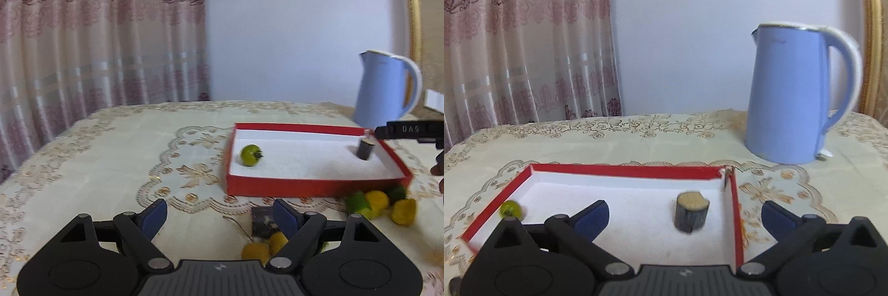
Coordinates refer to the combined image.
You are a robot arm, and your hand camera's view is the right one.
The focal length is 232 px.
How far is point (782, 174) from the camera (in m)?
0.336
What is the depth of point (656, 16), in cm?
103.6
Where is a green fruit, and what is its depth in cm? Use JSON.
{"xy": [511, 209], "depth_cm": 22.6}
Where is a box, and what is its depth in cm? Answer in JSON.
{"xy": [630, 171], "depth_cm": 30.7}
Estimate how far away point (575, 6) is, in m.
0.946
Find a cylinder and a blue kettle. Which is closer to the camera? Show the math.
Cylinder: pixel (691, 211), depth ~ 22.6 cm
Blue kettle: pixel (792, 95), depth ~ 32.5 cm
Comparison: 22.6 < 32.5
Closer: cylinder
